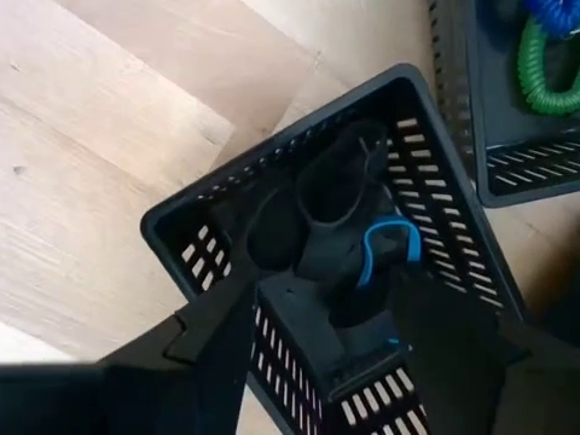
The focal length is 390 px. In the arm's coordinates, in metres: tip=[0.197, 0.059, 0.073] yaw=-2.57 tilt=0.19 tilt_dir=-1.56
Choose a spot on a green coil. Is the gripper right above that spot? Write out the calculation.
Green coil: at (551, 103)
Going straight down, the gripper lands at: (299, 228)
Error right in the image ≈ 0.127 m
Error up in the image ≈ 0.056 m
Image right, in the arm's axes = (cos(yaw), sin(yaw)) = (cos(-2.57), sin(-2.57)) = (-0.841, -0.541)
Image up, in the arm's axes = (-sin(yaw), cos(yaw)) = (0.541, -0.841)
Move = error right · image right + error up · image up = 0.127 · (-0.841, -0.541) + 0.056 · (0.541, -0.841) = (-0.077, -0.116) m
Goal = tip + move = (0.197, 0.059) + (-0.077, -0.116) = (0.120, -0.057) m
Distance to move = √((-0.077)² + (-0.116)²) = 0.139 m
Lined up (within 0.02 m)? 0.139 ≥ 0.02, so no
